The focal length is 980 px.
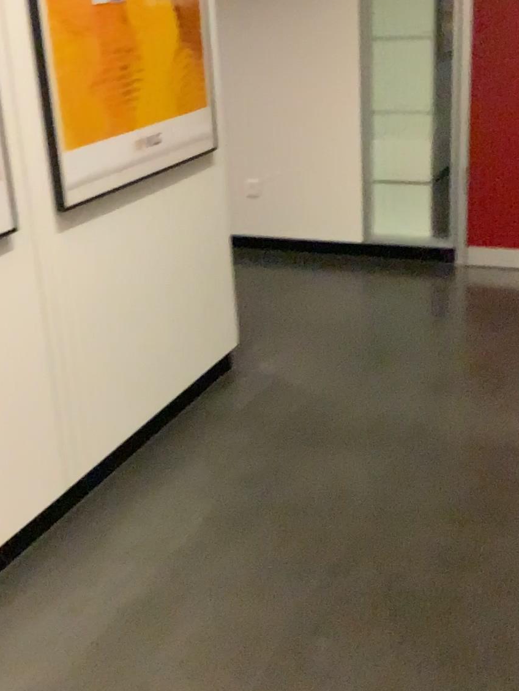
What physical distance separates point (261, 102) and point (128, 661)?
3.35 meters

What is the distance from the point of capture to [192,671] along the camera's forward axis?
215 centimetres

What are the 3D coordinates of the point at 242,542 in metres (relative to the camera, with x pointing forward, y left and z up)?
(2.61, 0.04, -0.52)

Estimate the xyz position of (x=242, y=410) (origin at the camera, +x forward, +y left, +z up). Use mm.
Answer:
(3392, 56, -220)

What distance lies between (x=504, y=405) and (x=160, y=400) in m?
1.15

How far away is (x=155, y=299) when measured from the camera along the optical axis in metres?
3.15

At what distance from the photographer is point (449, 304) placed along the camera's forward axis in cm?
423

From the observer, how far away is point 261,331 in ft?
13.3

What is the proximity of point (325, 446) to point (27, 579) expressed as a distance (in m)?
1.02

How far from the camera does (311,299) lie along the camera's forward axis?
14.4ft

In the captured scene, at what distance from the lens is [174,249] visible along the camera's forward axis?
3.23 meters

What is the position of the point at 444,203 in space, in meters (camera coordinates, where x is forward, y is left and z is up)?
(4.77, -0.91, 0.70)

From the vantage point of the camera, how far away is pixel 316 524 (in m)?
2.68

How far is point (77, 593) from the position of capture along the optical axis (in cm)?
243

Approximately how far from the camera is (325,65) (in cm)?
472
